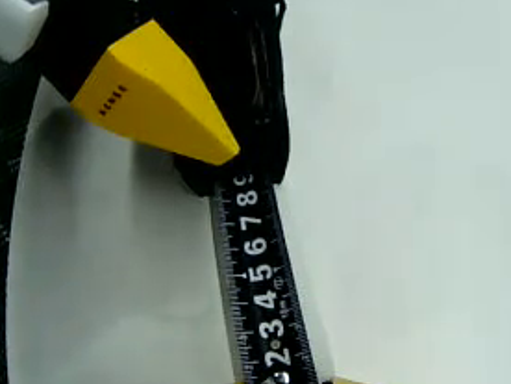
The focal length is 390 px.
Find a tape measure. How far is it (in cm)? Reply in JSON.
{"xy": [265, 320], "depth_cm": 12.4}
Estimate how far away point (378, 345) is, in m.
0.133
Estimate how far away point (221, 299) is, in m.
0.143
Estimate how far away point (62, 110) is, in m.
0.192
